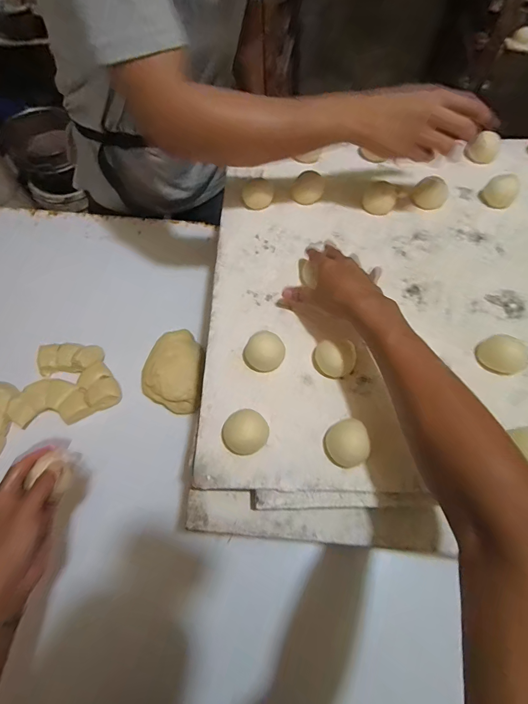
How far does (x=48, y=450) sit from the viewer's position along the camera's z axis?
0.388m

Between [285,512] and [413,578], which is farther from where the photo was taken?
[413,578]

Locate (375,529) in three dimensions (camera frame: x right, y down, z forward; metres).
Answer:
(0.121, 0.193, 0.387)

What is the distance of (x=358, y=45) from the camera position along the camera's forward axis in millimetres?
1352

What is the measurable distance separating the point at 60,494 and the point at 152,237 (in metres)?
0.601

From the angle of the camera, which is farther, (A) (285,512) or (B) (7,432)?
(B) (7,432)

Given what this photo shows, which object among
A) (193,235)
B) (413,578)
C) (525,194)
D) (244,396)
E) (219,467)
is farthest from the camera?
(193,235)

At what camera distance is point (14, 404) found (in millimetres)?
606

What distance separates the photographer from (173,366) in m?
0.599

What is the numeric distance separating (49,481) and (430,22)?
1.712 meters

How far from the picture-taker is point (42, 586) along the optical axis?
1.676 feet

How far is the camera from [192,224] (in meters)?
0.810

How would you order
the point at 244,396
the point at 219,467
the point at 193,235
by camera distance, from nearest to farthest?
the point at 219,467
the point at 244,396
the point at 193,235

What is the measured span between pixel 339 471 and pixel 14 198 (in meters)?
1.815

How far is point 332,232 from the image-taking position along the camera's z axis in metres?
0.536

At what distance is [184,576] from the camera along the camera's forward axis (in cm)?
61.4

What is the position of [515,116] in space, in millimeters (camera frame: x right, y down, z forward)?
(1115, -1040, 1577)

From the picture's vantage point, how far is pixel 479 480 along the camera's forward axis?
0.800ft

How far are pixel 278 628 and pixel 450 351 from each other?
43.6 centimetres

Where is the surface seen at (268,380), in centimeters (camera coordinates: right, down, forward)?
(0.5, 3.4, 43.5)

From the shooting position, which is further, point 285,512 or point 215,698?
point 215,698

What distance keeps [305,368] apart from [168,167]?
1.905 ft

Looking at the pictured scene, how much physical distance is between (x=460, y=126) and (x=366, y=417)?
14.28 inches
